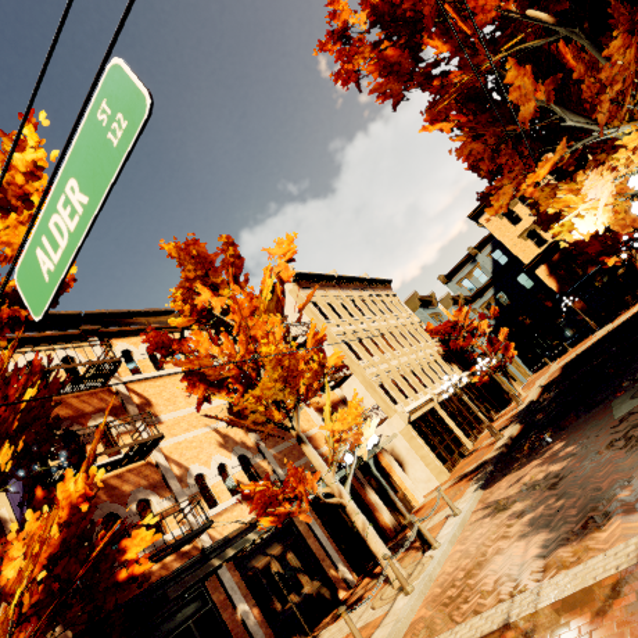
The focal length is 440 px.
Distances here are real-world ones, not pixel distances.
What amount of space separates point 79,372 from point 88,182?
1266 cm

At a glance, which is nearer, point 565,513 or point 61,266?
point 61,266

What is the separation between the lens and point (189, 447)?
14.0 metres

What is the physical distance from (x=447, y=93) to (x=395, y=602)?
10906 millimetres

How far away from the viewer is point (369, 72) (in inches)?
379

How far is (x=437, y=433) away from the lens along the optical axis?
956 inches

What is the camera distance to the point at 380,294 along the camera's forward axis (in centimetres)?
3492

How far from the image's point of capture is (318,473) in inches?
412

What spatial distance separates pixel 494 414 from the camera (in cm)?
3271

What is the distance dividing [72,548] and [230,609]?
7.20 metres

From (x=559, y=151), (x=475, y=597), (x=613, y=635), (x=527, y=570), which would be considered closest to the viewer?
(x=613, y=635)

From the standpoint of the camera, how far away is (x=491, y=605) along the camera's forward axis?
6.70 meters

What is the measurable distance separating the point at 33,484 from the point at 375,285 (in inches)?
1135

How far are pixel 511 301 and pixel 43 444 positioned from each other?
171 ft

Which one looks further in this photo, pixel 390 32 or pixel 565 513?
pixel 390 32

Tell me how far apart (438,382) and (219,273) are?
20775 millimetres

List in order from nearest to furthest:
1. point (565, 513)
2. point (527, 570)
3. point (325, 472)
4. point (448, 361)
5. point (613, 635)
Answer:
point (613, 635) → point (527, 570) → point (565, 513) → point (325, 472) → point (448, 361)

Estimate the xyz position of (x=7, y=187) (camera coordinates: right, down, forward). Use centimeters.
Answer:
(-434, -182, 600)

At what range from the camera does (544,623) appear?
5325 millimetres

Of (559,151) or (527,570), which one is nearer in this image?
(527,570)

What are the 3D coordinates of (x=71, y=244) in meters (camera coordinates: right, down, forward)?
(-1.54, -0.46, 2.70)

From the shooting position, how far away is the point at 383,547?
35.1 feet

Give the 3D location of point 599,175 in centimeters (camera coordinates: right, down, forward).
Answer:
(421, -215, 685)
